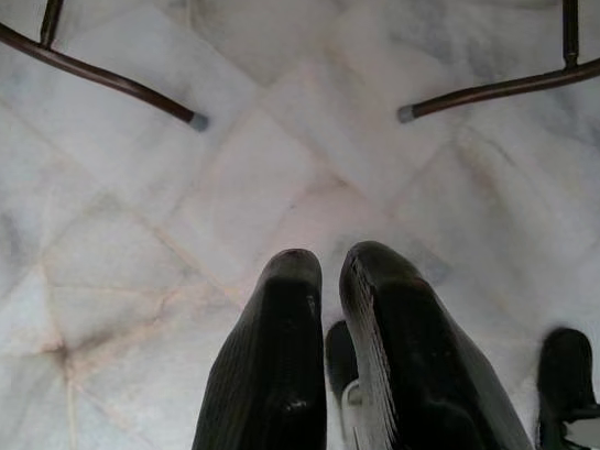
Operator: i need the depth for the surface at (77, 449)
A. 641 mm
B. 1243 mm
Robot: A
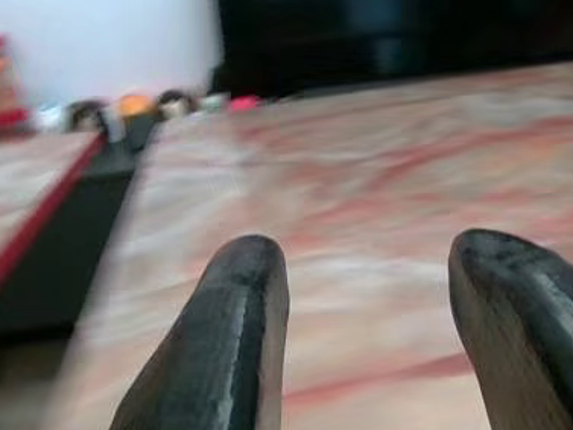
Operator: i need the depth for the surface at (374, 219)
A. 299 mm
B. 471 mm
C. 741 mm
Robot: B
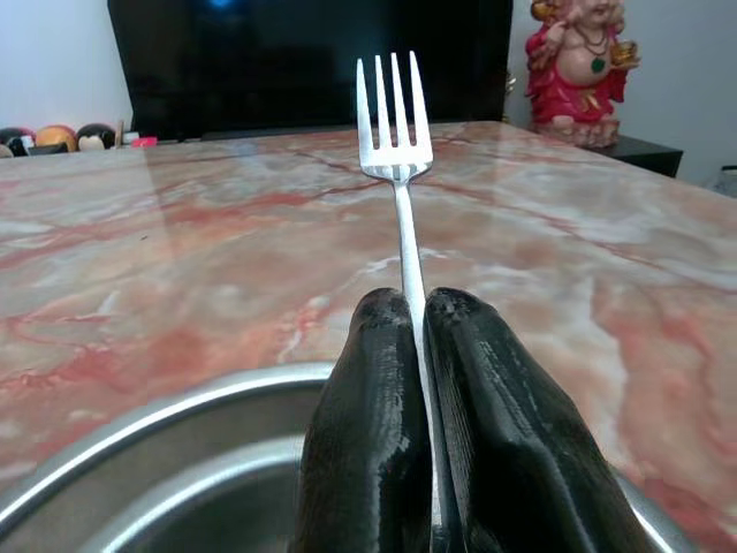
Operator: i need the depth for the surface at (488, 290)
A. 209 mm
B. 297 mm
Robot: B
